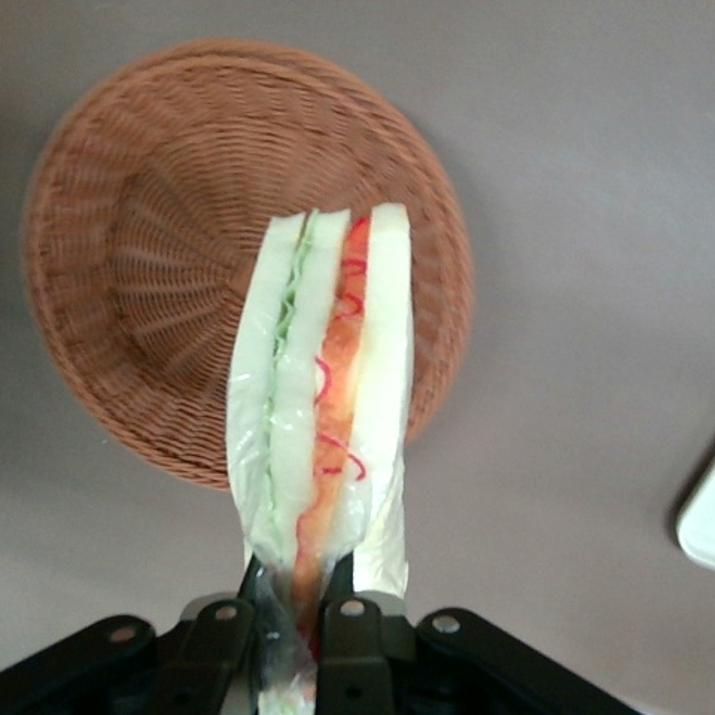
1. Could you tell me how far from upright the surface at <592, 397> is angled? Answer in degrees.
90°
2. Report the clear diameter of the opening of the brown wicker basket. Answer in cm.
26.5 centimetres
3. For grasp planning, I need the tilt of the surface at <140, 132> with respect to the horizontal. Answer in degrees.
60°
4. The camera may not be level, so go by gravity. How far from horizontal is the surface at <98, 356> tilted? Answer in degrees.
59°
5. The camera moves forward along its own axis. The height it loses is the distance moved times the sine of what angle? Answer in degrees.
71°
